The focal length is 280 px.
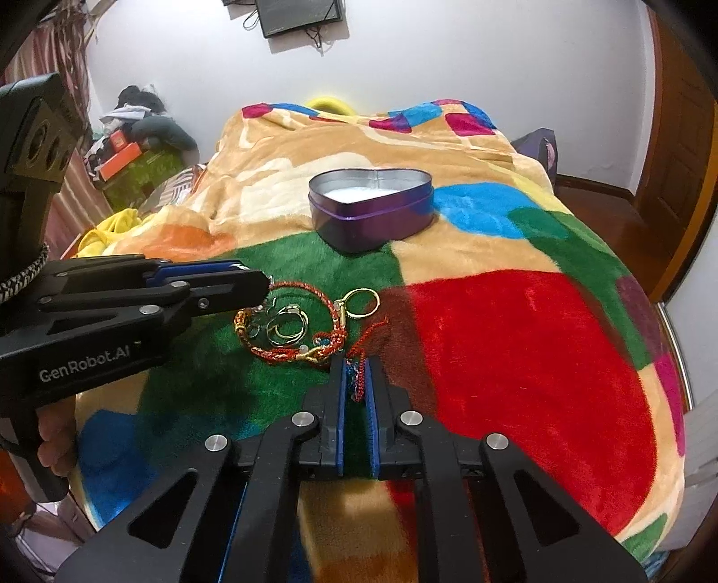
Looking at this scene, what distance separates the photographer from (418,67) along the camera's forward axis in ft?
3.19

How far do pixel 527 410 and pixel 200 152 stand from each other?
78.91 inches

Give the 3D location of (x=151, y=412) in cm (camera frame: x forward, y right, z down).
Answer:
(10.6, -10.0, 5.9)

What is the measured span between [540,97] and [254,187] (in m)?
1.56

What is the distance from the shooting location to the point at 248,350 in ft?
0.45

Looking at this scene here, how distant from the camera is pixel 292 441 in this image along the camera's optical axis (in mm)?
68

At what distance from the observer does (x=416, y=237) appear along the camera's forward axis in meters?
0.19

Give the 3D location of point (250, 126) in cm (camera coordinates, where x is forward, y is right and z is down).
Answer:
(59.2, -25.8, -44.4)

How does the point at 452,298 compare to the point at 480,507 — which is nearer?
the point at 480,507

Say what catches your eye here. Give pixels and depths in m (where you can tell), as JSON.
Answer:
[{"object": "bright patchwork blanket", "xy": [516, 337], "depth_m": 0.114}, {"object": "gold ring", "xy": [361, 304]}]

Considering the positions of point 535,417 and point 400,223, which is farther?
point 400,223

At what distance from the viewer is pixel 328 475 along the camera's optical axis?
0.216ft

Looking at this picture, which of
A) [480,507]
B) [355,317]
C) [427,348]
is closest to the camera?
[480,507]

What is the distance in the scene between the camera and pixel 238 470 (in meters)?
0.06

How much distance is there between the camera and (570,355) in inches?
3.95

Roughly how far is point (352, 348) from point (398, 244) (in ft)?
0.27

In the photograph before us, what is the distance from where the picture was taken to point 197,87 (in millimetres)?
1105

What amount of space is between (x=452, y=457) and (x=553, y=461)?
6.0cm
